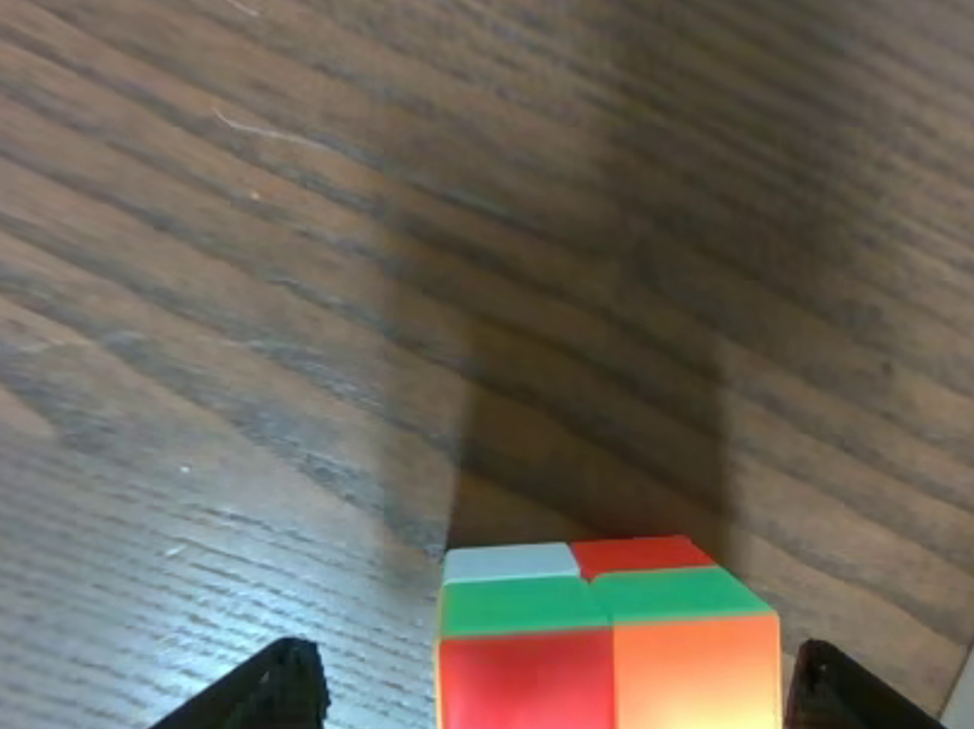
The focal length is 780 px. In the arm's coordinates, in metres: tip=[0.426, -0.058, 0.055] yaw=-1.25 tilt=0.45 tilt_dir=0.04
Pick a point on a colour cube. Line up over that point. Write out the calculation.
Colour cube: at (610, 646)
Spot straight below the gripper: (524, 648)
Error right in the image ≈ 0.013 m
Error up in the image ≈ 0.000 m
Image right, in the arm's axes = (cos(yaw), sin(yaw)) = (cos(-1.25), sin(-1.25)) = (0.315, -0.949)
Image up, in the arm's axes = (-sin(yaw), cos(yaw)) = (0.949, 0.315)
Move = error right * image right + error up * image up = 0.013 * (0.315, -0.949) + 0.000 * (0.949, 0.315) = (0.004, -0.012) m
New position = tip + move = (0.426, -0.058) + (0.004, -0.012) = (0.430, -0.070) m
Length of the move = sqrt(0.004^2 + (-0.012)^2) = 0.013 m
Lined up before the move (within 0.02 m)? 0.013 < 0.02, so yes
